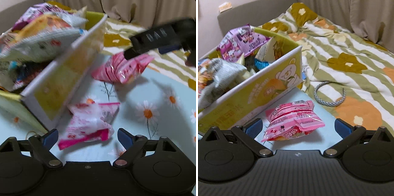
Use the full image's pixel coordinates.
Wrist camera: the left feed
Question: Estimate how far from the lens the pink striped packet at (121, 69) is.
Answer: 20.7cm

Question: What's the distance to the yellow-green cardboard box at (61, 86) from the camera position?
Answer: 16.0cm

Question: For this image, determine the depth of the spot at (133, 50).
Answer: 12.8cm

Question: What is the depth value of the pale blue daisy-print table at (157, 96)?
Answer: 24.6cm

Question: Would you say the spot at (78, 9) or the spot at (85, 87) is farther from the camera?
Answer: The spot at (78, 9)

Question: How far is the spot at (111, 64) from me, looking through this camera?
Answer: 23.2cm

Question: What's the spatial distance between the pink striped packet at (121, 69) and the pale blue daisy-print table at (157, 96)?
Answer: 11.8cm

